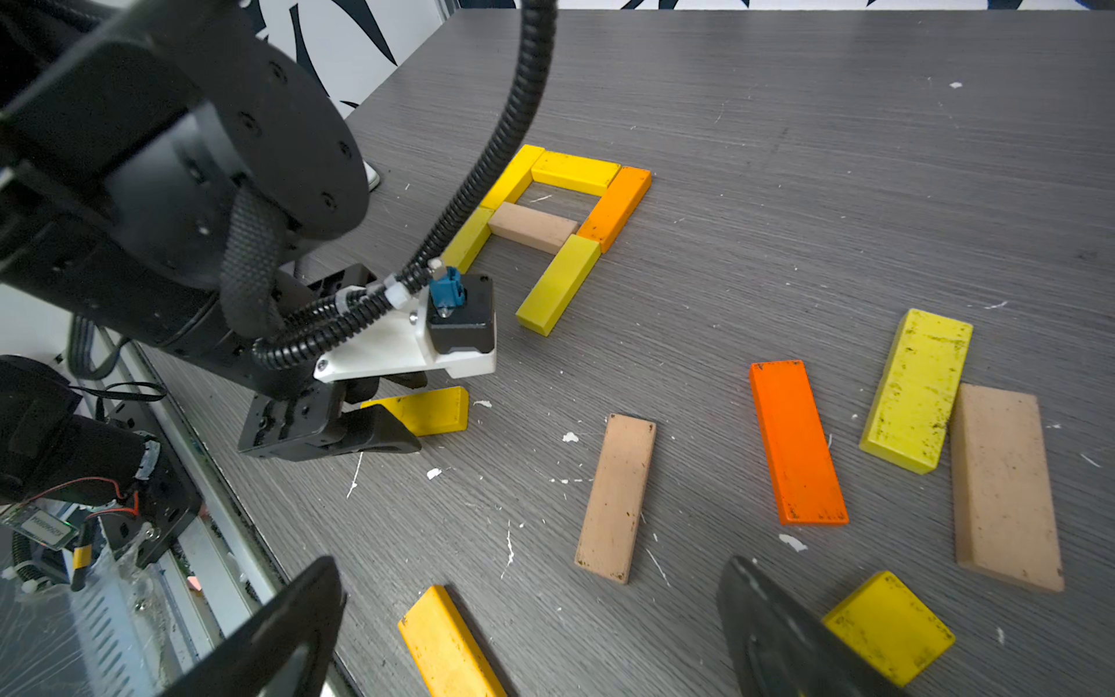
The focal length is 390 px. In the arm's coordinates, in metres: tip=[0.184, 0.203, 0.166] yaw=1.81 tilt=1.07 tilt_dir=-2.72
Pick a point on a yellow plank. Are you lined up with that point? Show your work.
Yellow plank: at (455, 669)
Where the gripper would land if lowered straight down: (624, 603)
Error right in the picture ≈ -0.094 m
Error up in the picture ≈ -0.030 m
Picture right, in the arm's axes = (cos(yaw), sin(yaw)) = (cos(1.81), sin(1.81)) = (-0.237, 0.972)
Picture up, in the arm's axes = (-sin(yaw), cos(yaw)) = (-0.972, -0.237)
Move = error right · picture right + error up · picture up = -0.094 · (-0.237, 0.972) + (-0.030) · (-0.972, -0.237) = (0.051, -0.084) m
Goal = tip + move = (0.184, 0.203) + (0.051, -0.084) = (0.235, 0.119) m
Length of the move = √(0.051² + (-0.084)²) = 0.098 m
Lined up (within 0.02 m)? 0.098 ≥ 0.02, so no
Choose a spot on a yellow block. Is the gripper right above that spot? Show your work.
Yellow block: at (912, 408)
Where the gripper would land if lowered straight down: (624, 603)
Error right in the picture ≈ 0.165 m
Error up in the picture ≈ 0.084 m
Picture right, in the arm's axes = (cos(yaw), sin(yaw)) = (cos(1.81), sin(1.81)) = (-0.237, 0.972)
Picture up, in the arm's axes = (-sin(yaw), cos(yaw)) = (-0.972, -0.237)
Move = error right · picture right + error up · picture up = 0.165 · (-0.237, 0.972) + 0.084 · (-0.972, -0.237) = (-0.121, 0.140) m
Goal = tip + move = (0.184, 0.203) + (-0.121, 0.140) = (0.063, 0.343) m
Length of the move = √((-0.121)² + 0.140²) = 0.185 m
Lined up (within 0.02 m)? 0.185 ≥ 0.02, so no
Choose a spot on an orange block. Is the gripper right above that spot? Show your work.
Orange block: at (803, 475)
Where the gripper would land if lowered straight down: (624, 603)
Error right in the picture ≈ 0.104 m
Error up in the picture ≈ 0.055 m
Picture right, in the arm's axes = (cos(yaw), sin(yaw)) = (cos(1.81), sin(1.81)) = (-0.237, 0.972)
Picture up, in the arm's axes = (-sin(yaw), cos(yaw)) = (-0.972, -0.237)
Move = error right · picture right + error up · picture up = 0.104 · (-0.237, 0.972) + 0.055 · (-0.972, -0.237) = (-0.078, 0.088) m
Goal = tip + move = (0.184, 0.203) + (-0.078, 0.088) = (0.106, 0.291) m
Length of the move = √((-0.078)² + 0.088²) = 0.118 m
Lined up (within 0.02 m)? 0.118 ≥ 0.02, so no
